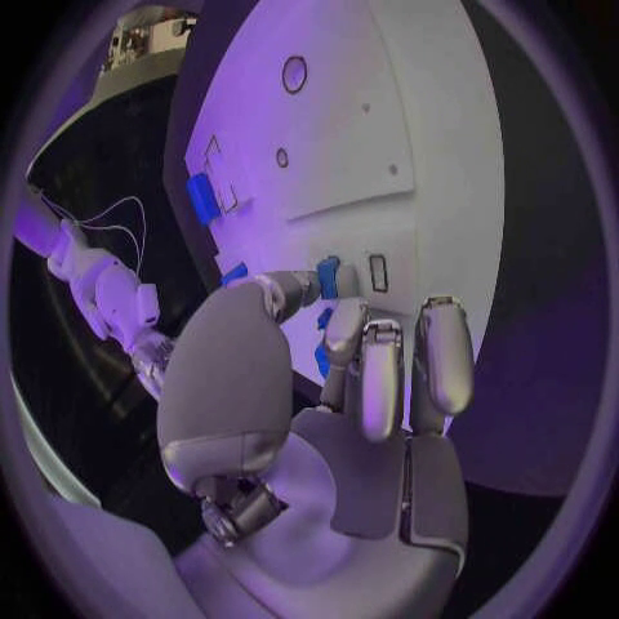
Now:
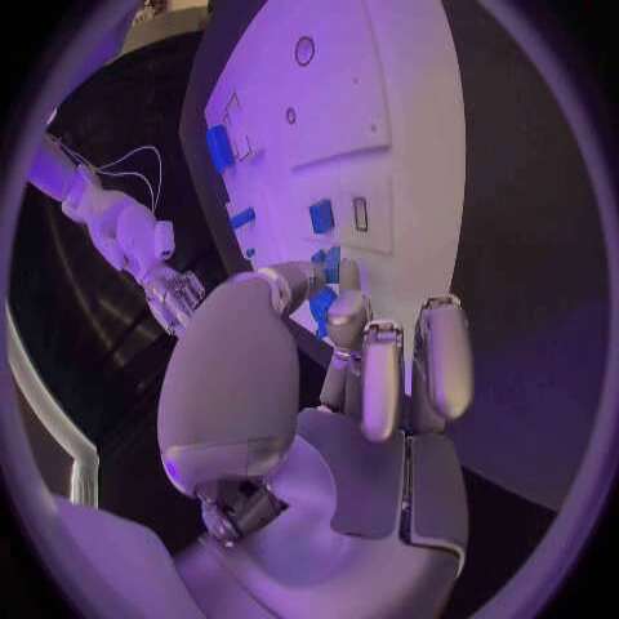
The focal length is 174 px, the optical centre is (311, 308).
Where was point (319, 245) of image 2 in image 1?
[326, 306]
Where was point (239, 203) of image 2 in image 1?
[229, 257]
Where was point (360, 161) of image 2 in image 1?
[375, 210]
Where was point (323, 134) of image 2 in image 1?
[326, 179]
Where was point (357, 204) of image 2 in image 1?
[374, 262]
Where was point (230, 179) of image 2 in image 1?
[217, 231]
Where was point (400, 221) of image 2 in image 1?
[426, 278]
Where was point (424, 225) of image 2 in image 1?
[455, 280]
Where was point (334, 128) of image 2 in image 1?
[341, 170]
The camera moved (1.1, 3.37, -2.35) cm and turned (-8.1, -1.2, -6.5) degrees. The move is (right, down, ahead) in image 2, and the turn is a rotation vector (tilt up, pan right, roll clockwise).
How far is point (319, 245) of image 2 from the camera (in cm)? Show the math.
In image 1: (326, 306)
Lens distortion: too large to triangulate
Depth by eye: about 19.7 cm
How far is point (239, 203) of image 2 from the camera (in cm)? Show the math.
In image 1: (229, 257)
Lens distortion: too large to triangulate
Depth by eye: about 27.3 cm
